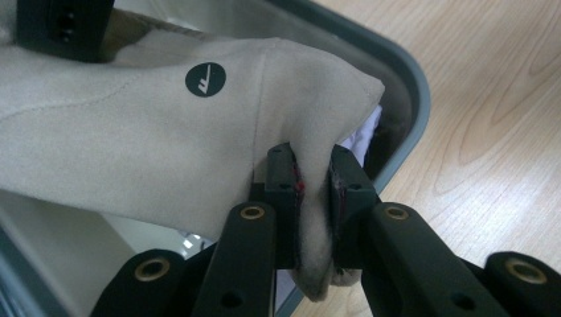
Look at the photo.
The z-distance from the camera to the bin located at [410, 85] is 5 inches.
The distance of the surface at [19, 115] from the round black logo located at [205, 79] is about 2 inches.
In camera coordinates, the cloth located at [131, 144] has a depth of 4 inches.
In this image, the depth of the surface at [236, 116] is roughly 4 inches.
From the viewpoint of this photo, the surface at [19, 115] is 3 inches away.
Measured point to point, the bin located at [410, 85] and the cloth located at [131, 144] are 5 inches apart.
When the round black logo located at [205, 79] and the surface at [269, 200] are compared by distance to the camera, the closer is the surface at [269, 200].
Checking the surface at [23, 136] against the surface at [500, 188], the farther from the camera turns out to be the surface at [500, 188].
